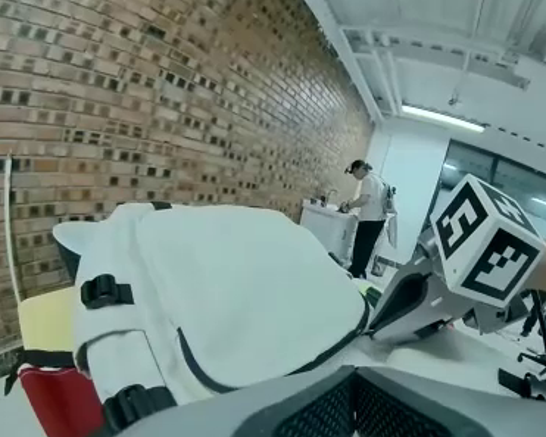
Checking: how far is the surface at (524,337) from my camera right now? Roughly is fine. 1.2 m.
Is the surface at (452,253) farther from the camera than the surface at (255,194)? No.
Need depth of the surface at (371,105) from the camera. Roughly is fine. 2.9 m.
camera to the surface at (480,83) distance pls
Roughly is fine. 1.7 m.
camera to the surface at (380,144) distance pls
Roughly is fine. 3.4 m.
